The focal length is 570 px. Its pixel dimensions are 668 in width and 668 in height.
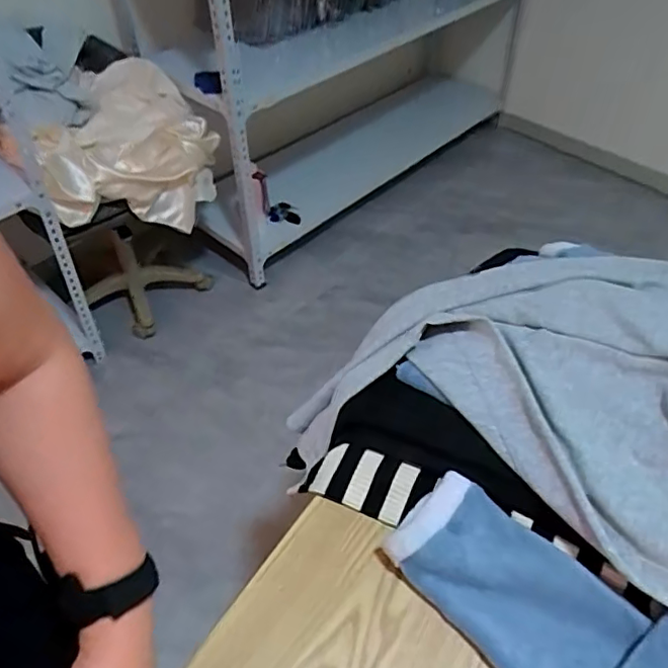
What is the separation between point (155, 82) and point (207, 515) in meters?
1.092

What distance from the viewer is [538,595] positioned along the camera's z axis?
491 millimetres

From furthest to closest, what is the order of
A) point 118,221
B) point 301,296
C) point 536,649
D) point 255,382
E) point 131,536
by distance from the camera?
point 301,296, point 255,382, point 118,221, point 536,649, point 131,536

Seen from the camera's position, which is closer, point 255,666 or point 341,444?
point 255,666

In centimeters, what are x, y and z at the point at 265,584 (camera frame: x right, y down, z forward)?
(-6.3, 23.2, 52.9)

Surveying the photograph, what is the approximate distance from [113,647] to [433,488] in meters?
0.311

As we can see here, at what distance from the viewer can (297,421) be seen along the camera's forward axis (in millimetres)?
761

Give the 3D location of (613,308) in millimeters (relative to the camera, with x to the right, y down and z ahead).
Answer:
(299, -28, 611)

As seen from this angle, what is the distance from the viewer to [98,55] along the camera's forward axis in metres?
1.510

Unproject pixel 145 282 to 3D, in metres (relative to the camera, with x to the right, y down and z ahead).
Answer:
(-0.574, -0.155, 1.739)

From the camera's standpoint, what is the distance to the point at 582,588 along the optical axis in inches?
19.11

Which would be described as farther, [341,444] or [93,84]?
[93,84]

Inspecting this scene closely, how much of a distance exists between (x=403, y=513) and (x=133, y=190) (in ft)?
3.616

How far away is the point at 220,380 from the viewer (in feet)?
5.237

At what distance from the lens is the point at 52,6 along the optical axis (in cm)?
146.4

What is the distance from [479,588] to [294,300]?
53.70 inches

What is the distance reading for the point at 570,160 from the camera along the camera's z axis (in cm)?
228.2

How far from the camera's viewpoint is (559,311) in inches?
24.75

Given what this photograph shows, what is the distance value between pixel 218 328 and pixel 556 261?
119.3 cm

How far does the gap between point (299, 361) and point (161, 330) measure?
16.46 inches

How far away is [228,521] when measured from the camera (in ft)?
4.288

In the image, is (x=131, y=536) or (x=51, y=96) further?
(x=51, y=96)

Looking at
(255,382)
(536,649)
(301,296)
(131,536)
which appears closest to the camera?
(131,536)
